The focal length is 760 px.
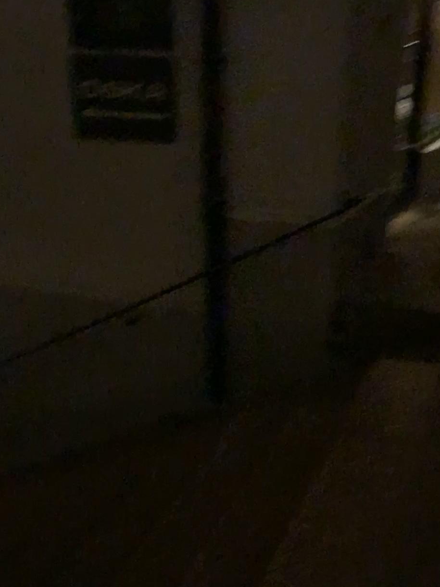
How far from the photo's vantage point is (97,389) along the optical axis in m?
4.54

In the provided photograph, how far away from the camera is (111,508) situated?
351 centimetres

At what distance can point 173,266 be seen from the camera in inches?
160

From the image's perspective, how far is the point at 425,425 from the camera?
2762mm

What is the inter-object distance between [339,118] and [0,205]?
196 centimetres

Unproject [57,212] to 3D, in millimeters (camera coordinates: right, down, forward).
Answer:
(-888, -443, 4198)

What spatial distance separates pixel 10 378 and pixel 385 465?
2.81 meters

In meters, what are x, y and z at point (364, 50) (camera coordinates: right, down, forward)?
(0.69, -1.16, 3.65)

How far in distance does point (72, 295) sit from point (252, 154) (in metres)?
1.39

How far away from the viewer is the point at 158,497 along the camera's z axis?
337cm

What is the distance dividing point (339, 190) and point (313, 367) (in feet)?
2.96

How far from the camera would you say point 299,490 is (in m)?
2.78

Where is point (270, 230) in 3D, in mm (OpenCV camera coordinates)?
(251, -312, 3784)

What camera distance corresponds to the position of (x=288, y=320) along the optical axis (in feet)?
12.8

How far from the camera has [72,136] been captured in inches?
157

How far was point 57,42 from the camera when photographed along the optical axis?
3834 millimetres
